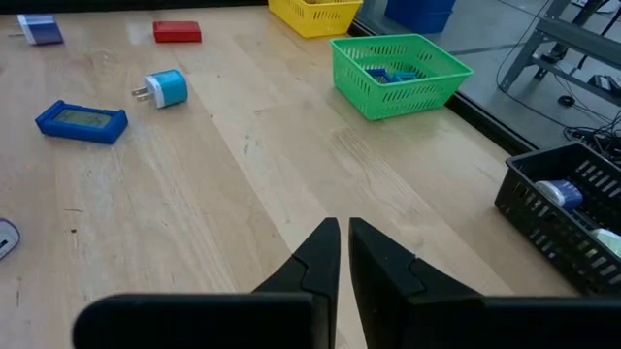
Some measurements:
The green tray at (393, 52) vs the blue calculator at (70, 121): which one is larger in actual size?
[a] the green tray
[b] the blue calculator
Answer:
[a] the green tray
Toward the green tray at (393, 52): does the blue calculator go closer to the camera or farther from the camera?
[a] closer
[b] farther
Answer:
[b] farther
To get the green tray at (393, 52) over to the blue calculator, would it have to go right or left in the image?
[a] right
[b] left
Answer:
[b] left
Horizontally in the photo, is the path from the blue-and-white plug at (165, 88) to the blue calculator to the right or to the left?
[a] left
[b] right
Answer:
[a] left
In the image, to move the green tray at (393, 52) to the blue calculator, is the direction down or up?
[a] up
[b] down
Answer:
[b] down
